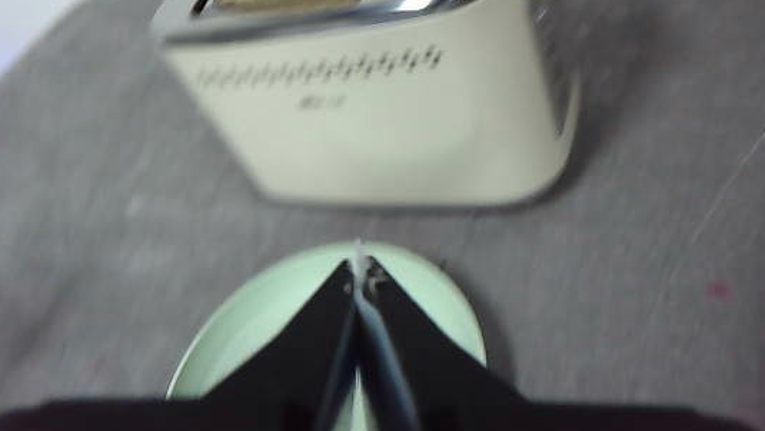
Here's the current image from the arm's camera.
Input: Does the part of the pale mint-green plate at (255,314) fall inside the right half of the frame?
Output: No.
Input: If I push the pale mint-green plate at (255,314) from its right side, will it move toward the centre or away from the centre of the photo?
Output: Away from the centre.
